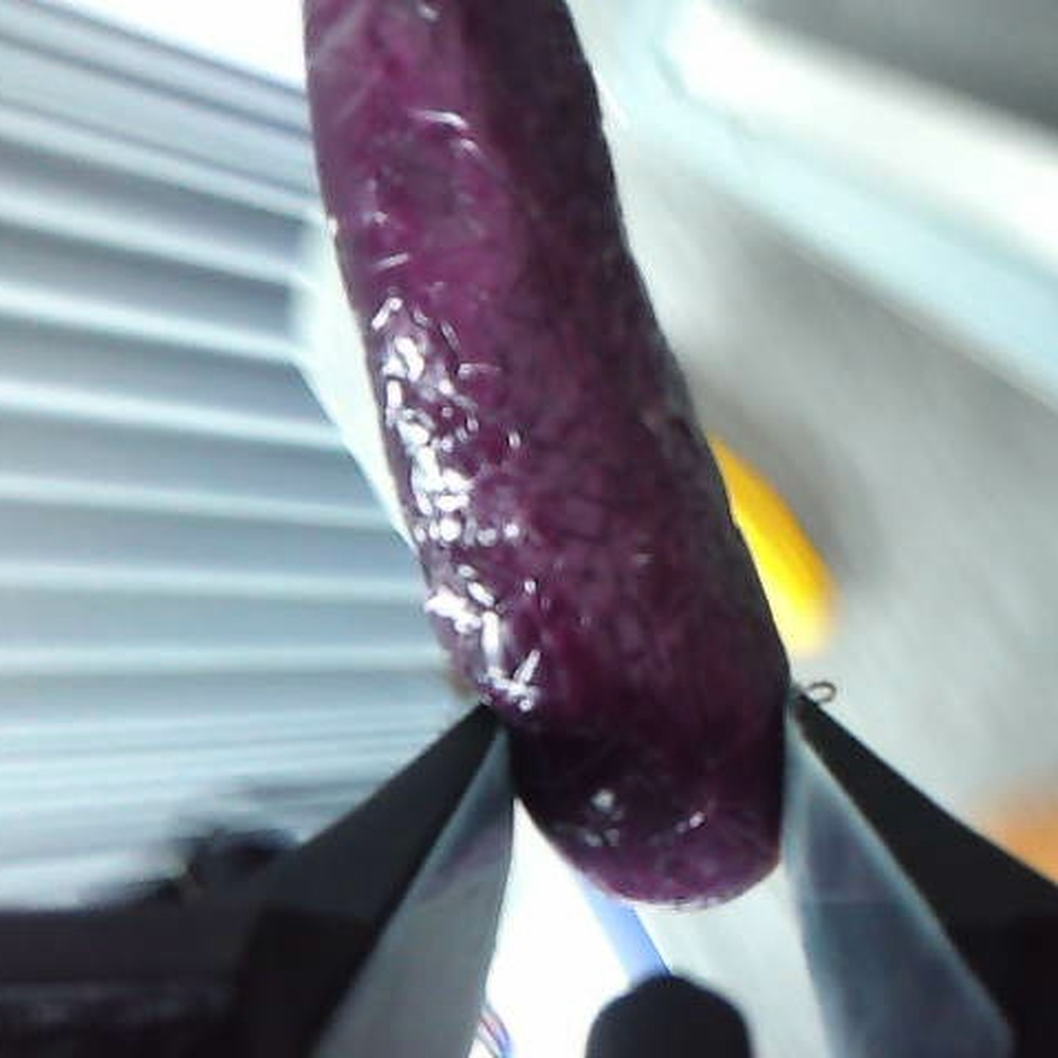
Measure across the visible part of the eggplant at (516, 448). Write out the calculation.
Physical size ≈ 3.5 cm
Edge pixels: (397, 489), (686, 392)
Size in pixels = √((686 − 397)² + (489 − 392)²) = 305 px
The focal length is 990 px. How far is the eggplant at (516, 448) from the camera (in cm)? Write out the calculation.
Depth = focal length × physical size / size in pixels = 990 × 3.5 / 305 = 11.4 cm
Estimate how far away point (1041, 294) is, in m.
0.263
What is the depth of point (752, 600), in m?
0.118
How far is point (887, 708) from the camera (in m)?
0.293
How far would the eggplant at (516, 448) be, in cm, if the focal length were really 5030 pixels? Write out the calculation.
Depth = focal length × physical size / size in pixels = 5030 × 3.5 / 305 = 57.7 cm
